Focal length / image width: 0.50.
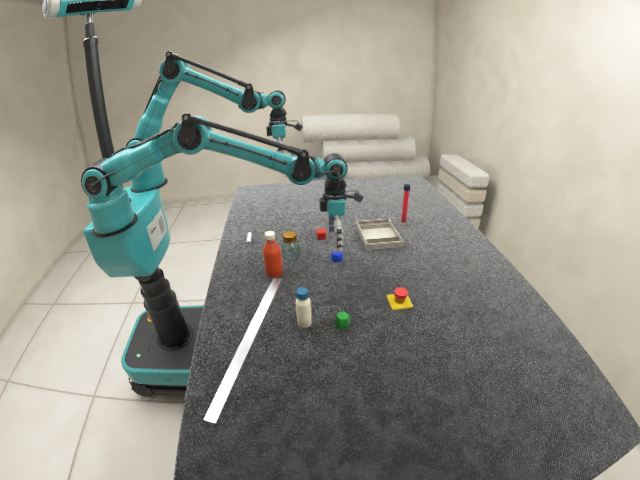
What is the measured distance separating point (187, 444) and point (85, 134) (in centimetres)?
373.6

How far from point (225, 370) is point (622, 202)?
190.8 cm

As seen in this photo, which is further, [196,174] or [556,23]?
[196,174]

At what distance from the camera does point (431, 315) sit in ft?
2.817

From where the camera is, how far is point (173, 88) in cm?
106.2

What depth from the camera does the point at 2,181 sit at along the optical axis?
5.564 feet

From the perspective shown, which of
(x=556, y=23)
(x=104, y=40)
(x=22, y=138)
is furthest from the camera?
(x=104, y=40)

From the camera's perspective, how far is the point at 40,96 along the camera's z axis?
206.9 centimetres

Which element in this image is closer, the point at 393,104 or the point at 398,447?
the point at 398,447

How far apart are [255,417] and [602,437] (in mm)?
812

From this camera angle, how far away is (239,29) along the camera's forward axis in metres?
2.632

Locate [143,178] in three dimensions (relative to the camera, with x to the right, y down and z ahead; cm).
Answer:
(-71.1, -24.8, 115.3)

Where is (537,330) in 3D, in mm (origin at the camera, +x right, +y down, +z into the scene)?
(630, 262, 764)

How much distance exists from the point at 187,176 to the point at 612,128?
374.1 cm

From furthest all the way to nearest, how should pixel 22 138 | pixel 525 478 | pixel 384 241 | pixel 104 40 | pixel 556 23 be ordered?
pixel 104 40 → pixel 22 138 → pixel 556 23 → pixel 384 241 → pixel 525 478

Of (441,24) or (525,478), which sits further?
(441,24)

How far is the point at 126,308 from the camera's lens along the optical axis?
195.8 centimetres

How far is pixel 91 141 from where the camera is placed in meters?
2.939

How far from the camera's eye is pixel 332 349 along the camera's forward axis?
773 mm

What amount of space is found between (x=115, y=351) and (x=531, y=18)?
11.320ft

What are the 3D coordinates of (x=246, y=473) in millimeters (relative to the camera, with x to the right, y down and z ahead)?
(-140, 445, 494)

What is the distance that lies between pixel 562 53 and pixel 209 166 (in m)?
3.353

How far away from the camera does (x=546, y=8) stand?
131.7cm
